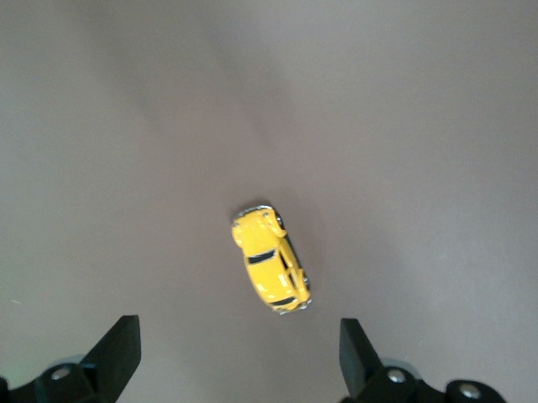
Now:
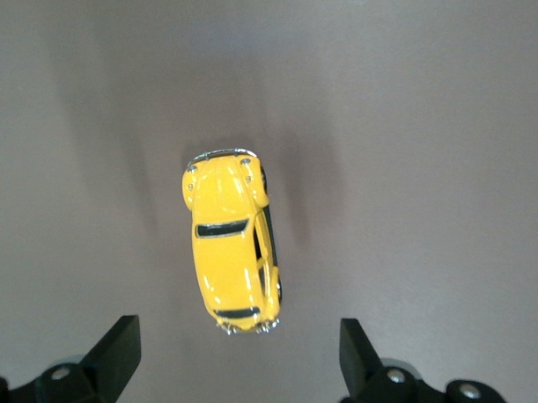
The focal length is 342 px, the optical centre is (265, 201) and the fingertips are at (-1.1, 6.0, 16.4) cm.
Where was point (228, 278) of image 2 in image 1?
[271, 283]
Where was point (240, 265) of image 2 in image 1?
[276, 275]
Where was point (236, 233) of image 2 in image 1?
[270, 258]
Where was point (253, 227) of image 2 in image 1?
[278, 252]
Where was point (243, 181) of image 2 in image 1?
[267, 226]
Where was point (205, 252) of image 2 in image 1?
[255, 271]
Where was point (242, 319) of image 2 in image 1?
[288, 304]
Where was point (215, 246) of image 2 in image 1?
[260, 267]
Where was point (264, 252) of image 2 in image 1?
[289, 263]
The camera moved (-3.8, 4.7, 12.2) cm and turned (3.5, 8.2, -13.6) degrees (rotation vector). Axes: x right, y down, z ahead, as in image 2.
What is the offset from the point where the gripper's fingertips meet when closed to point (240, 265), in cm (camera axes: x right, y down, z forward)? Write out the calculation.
Match in image 1: (276, 275)
Lens distortion: small
With the camera's turn undone = (276, 275) rotated by (-3.5, -8.2, 13.6) degrees = (206, 292)
Parallax in x = 206 - 240 = -34 px
Pixels from centre = 206 - 265 = -59 px
Depth = (focal length · move right - pixels from centre · move ahead) / parallax = (342 · (-3.8) - (-59) · 12.2) / (-34) = (-1299.6 - (-719.8)) / (-34) = -579.8 / (-34) = 17.1 cm
Right of the camera = (x - centre x) · depth / focal length = (240 - 265) · 17.1 / 342 = -1.3 cm
Down from the camera = (y - centre y) · depth / focal length = (265 - 201) · 17.1 / 342 = 3.2 cm
Offset = (right, down, depth) - fingertips = (-1.3, 3.2, 17.1) - (-1.1, 6.0, 16.4) = (-0.2, -2.8, 0.7) cm
Would the fingertips close on that exact spot? no
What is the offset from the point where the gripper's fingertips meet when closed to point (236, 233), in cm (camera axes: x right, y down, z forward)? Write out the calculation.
Match in image 1: (270, 258)
Lens distortion: small
With the camera's turn undone = (270, 258) rotated by (-3.5, -8.2, 13.6) degrees = (205, 274)
Parallax in y = 274 - 233 = 41 px
Pixels from centre = 274 - 201 = 73 px
Depth = (focal length · move down - pixels from centre · move ahead) / parallax = (342 · 4.7 - 73 · 12.2) / 41 = (1607.4 - 890.6) / 41 = 716.8 / 41 = 17.5 cm
Right of the camera = (x - centre x) · depth / focal length = (236 - 265) · 17.5 / 342 = -1.5 cm
Down from the camera = (y - centre y) · depth / focal length = (233 - 201) · 17.5 / 342 = 1.6 cm
Offset = (right, down, depth) - fingertips = (-1.5, 1.6, 17.5) - (-1.1, 6.0, 16.4) = (-0.4, -4.4, 1.1) cm
Would the fingertips close on that exact spot? no
